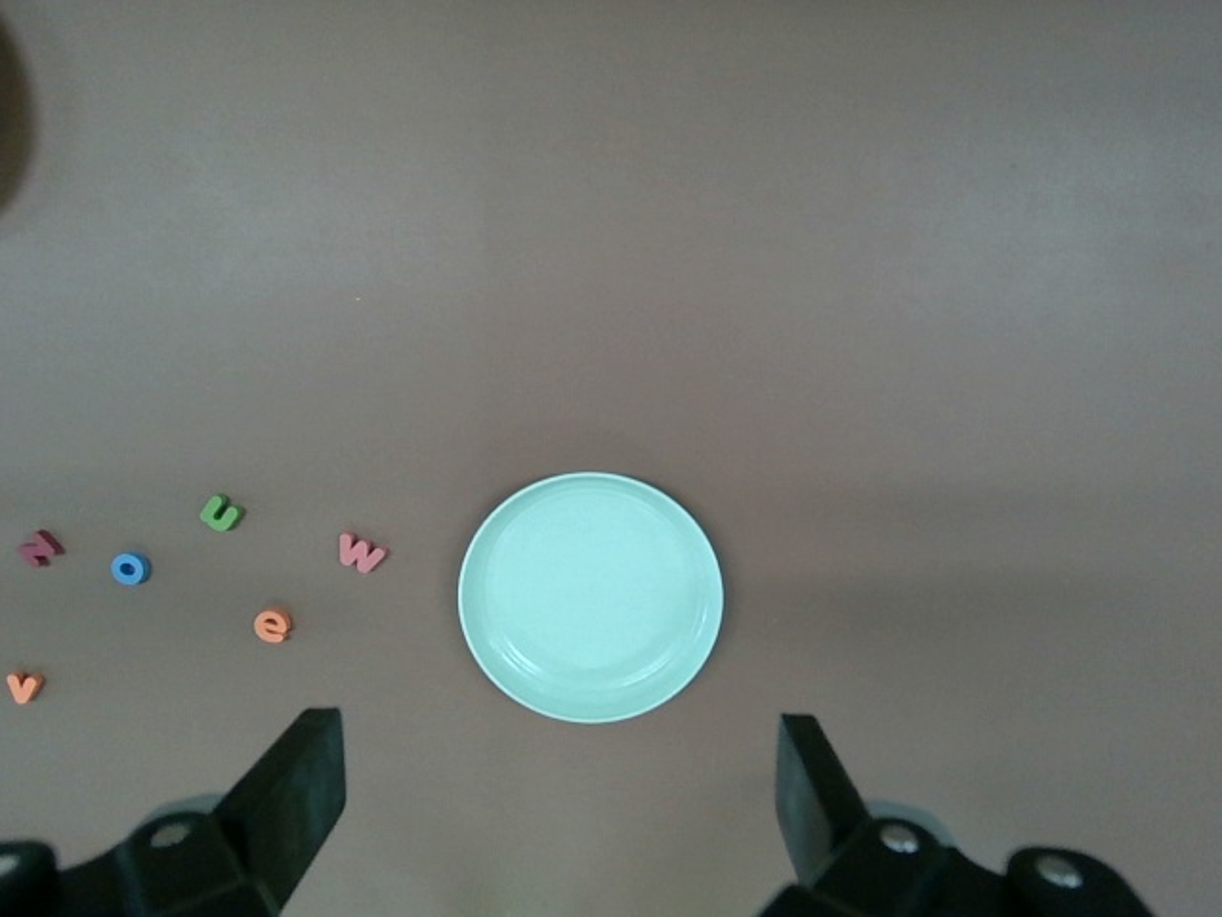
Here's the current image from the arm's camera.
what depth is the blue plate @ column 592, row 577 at 572 millimetres
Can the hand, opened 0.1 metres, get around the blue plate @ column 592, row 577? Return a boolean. False
